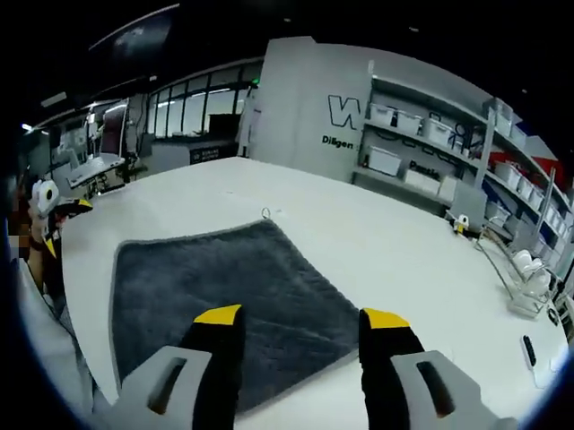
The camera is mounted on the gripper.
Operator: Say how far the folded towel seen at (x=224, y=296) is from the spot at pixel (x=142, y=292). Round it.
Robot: ~14 cm.
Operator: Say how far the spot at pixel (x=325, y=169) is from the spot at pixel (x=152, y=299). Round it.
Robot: ~270 cm.
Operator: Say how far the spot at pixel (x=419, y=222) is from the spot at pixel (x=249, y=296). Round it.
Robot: ~74 cm.
